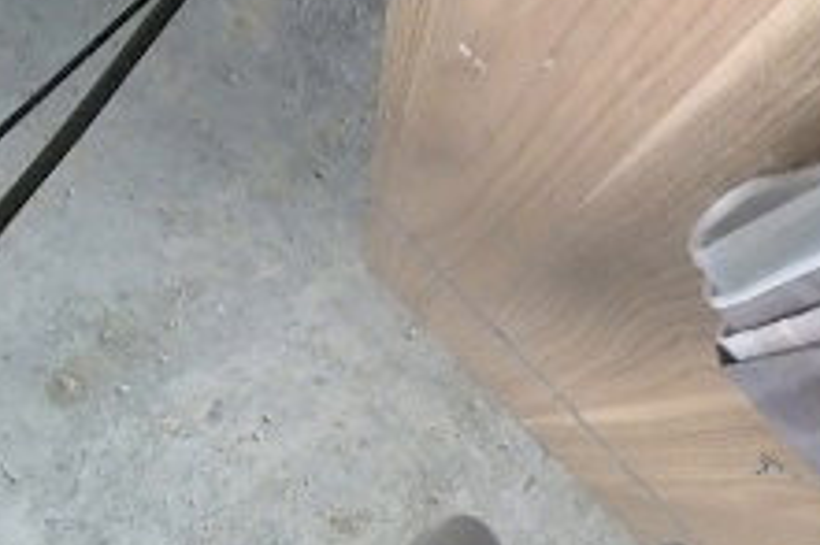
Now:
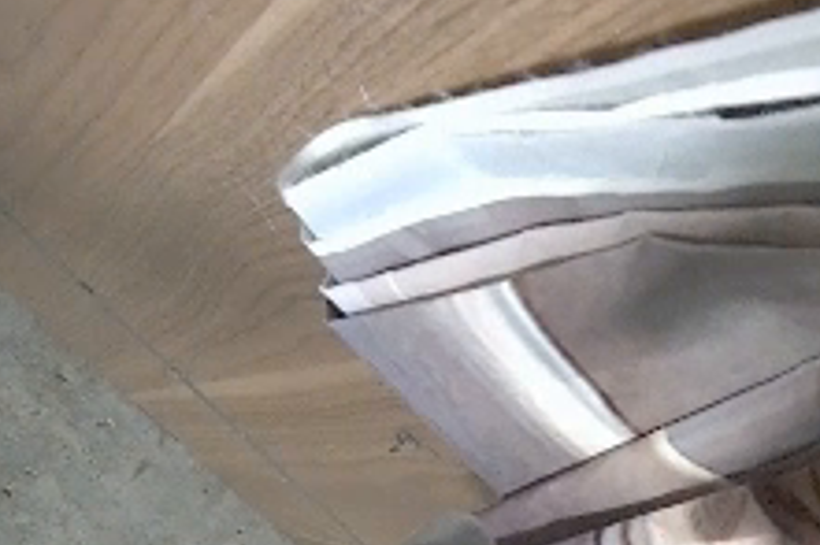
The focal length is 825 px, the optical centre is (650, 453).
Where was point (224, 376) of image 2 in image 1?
[606, 405]
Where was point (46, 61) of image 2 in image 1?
[496, 157]
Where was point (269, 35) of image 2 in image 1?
[686, 116]
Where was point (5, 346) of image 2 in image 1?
[435, 382]
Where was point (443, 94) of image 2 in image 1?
out of view
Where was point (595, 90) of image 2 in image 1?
out of view
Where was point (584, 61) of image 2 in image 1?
out of view
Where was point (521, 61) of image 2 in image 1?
out of view
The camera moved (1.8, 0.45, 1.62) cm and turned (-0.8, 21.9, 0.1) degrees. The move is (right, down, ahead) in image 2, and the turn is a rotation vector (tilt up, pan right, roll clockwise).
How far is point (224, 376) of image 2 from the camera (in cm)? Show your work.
In image 1: (606, 405)
Lens distortion: small
Corrected for the turn = (606, 405) rotated by (0.8, -21.9, -0.1) degrees = (266, 388)
Shift in x = 266 - 224 = 42 px
Pixels from centre = 266 - 650 = -384 px
Depth = (focal length * move right - pixels from centre * move ahead) / shift = (825 * 1.8 - (-384) * 1.62) / 42 = (1485 - (-622.08)) / 42 = 2107.08 / 42 = 50.2 cm
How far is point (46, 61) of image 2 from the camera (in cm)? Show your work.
In image 1: (496, 157)
Lens distortion: small, but non-square pixels can throw off triangulation
Depth ~ 30.9 cm
